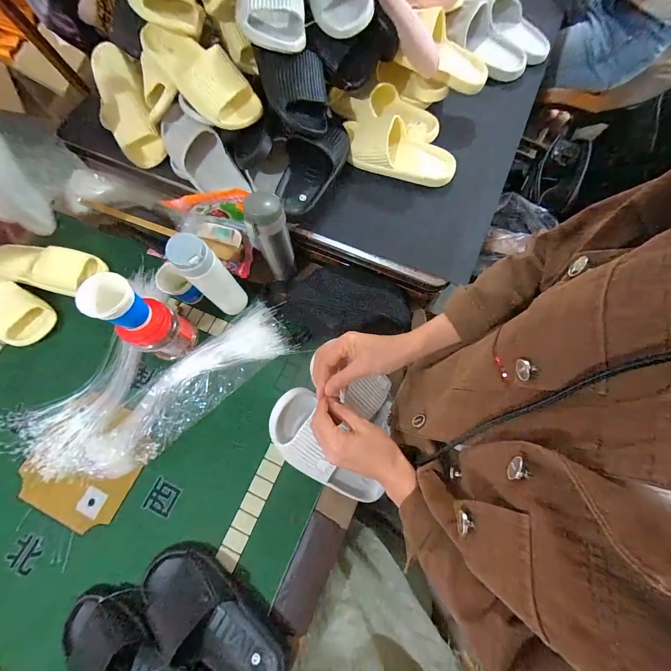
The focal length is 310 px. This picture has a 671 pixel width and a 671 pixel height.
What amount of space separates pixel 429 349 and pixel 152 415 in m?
0.545

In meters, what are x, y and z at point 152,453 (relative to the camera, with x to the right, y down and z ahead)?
(-0.349, 0.223, 0.610)

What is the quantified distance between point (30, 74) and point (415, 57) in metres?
2.241

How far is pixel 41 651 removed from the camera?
1.791 ft

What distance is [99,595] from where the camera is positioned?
21.76 inches

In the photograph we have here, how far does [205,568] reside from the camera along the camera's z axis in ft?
1.805

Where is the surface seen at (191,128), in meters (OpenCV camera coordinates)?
(-0.283, -0.409, 0.607)

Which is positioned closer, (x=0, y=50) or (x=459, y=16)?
(x=459, y=16)

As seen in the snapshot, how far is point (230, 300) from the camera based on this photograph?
0.636 m

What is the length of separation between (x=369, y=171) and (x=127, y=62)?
567mm

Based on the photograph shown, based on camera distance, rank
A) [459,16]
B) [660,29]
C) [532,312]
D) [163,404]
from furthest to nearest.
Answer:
[660,29] → [459,16] → [163,404] → [532,312]

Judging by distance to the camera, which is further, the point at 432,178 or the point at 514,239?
the point at 514,239

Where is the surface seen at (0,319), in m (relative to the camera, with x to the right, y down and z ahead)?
(-0.714, -0.037, 0.678)

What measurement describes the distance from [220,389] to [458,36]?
3.355 ft

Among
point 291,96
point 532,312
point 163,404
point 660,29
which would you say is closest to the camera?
point 532,312

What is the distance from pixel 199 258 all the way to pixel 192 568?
518mm

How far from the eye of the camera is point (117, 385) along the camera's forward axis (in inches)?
26.26

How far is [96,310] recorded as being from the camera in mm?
480

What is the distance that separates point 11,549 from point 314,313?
707 mm

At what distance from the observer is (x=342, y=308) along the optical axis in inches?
25.76

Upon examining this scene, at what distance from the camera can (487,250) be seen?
773mm

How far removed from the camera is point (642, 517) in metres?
0.145
